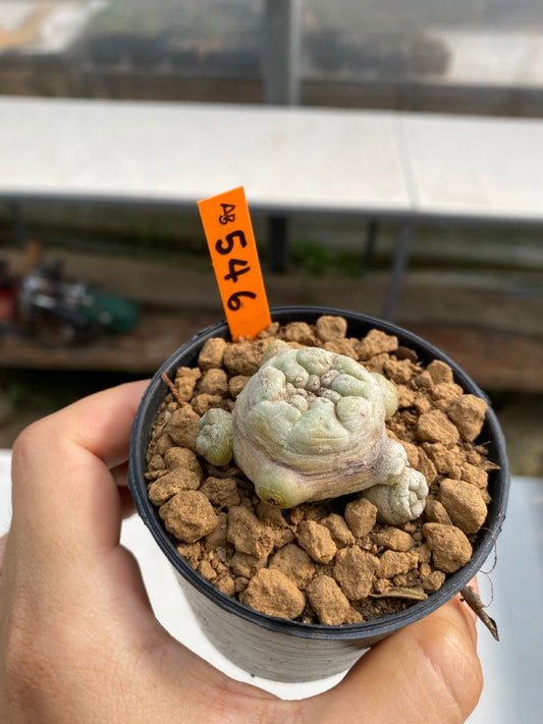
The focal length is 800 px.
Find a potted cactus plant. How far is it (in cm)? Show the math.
Location: (316, 485)
Edge pixels: (136, 500), (505, 469)
Span in the image = sqrt((505 - 136)**2 + (500 - 469)**2) = 370 px
Physical span ~ 8.1 cm
Distance = focal length * physical span / span in the image = 800 * 8.1 / 370 = 17.5 cm
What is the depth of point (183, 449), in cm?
18.6
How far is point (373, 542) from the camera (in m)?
0.176
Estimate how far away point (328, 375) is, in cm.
17.0
